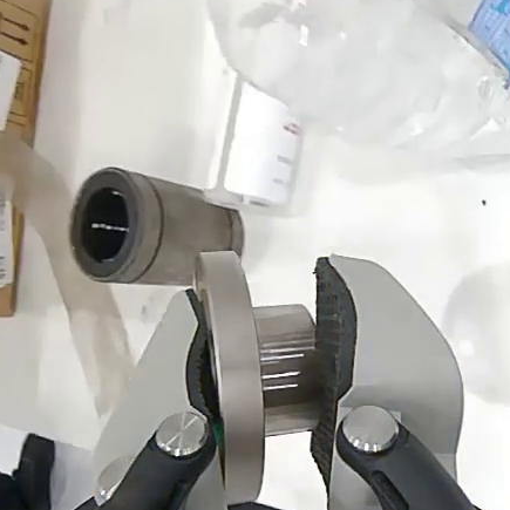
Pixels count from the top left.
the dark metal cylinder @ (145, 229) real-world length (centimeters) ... 8
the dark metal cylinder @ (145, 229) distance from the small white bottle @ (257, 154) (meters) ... 0.06
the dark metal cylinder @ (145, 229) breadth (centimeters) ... 5
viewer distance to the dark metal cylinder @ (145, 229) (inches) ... 9
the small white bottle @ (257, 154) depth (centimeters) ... 25
